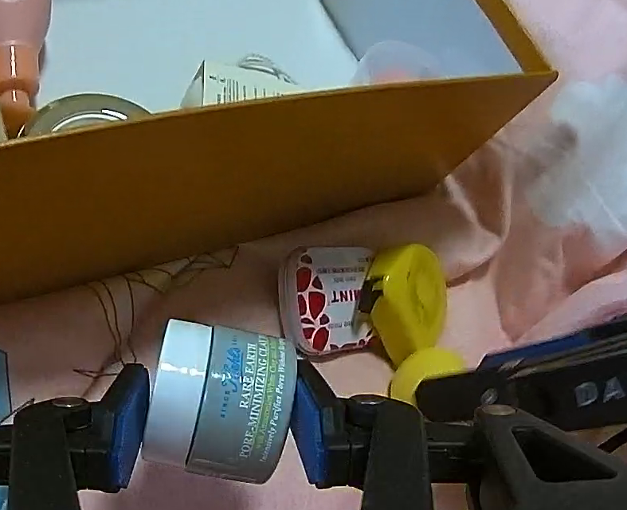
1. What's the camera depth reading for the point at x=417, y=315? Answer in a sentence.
In this image, the depth of the point at x=417, y=315 is roughly 10.9in.
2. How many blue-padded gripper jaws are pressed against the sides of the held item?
Two blue-padded jaws are pressed against its sides.
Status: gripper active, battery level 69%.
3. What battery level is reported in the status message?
69%
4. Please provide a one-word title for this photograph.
Grasping
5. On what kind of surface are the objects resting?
The objects are resting on a pink fabric surface.
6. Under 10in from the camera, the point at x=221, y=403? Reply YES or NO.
YES
